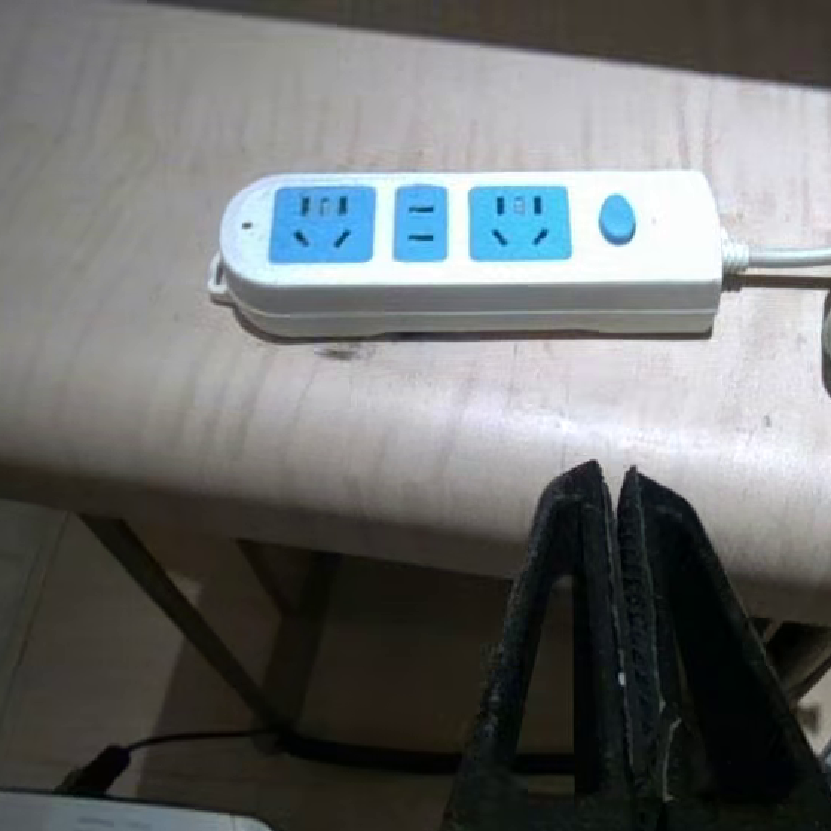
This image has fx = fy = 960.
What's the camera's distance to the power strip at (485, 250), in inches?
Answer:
12.8
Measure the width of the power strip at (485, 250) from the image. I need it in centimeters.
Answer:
5.7
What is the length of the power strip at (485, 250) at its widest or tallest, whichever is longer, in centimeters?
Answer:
17.3
